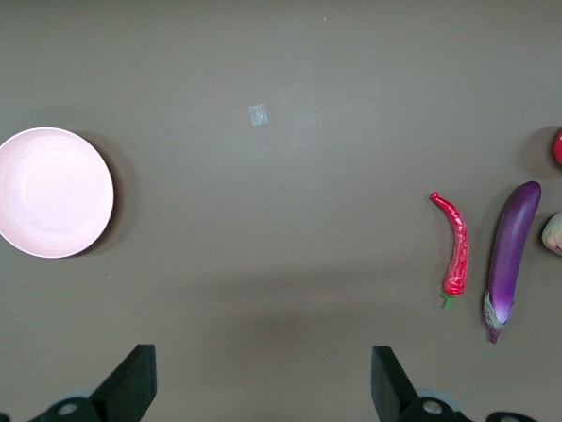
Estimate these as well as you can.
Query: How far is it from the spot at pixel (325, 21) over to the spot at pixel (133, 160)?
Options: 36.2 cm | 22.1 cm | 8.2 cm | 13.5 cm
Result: 36.2 cm
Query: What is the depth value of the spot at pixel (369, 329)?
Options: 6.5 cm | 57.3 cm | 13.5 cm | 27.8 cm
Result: 57.3 cm
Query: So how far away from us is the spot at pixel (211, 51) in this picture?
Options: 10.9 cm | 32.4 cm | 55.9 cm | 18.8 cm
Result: 55.9 cm
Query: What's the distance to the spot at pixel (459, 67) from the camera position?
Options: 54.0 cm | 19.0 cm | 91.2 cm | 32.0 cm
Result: 54.0 cm
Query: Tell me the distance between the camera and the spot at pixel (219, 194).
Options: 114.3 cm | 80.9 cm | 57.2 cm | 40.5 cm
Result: 57.2 cm
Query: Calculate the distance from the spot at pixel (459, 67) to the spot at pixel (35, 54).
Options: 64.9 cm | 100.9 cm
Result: 64.9 cm
